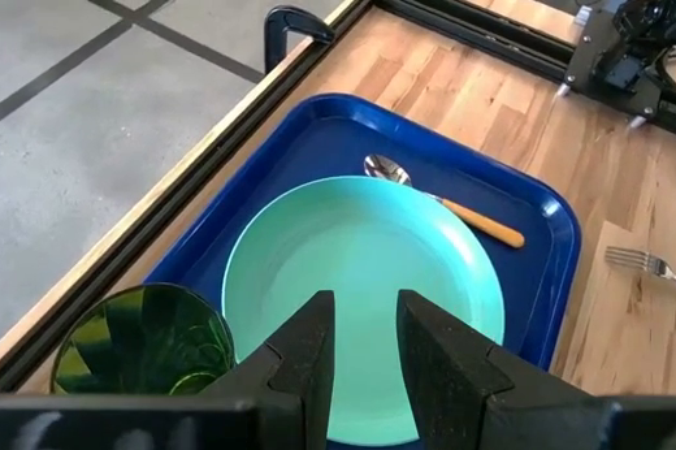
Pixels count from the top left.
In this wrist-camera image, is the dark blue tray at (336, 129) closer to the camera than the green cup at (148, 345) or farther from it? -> Farther.
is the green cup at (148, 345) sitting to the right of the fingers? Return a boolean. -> False
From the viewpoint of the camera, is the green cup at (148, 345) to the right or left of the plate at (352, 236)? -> Left.
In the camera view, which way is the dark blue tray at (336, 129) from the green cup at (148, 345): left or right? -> Right.
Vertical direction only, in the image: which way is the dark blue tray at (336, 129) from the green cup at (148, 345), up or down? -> Up.
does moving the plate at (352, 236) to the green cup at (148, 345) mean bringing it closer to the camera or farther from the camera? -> Closer.
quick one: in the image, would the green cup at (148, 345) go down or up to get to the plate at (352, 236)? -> Up.
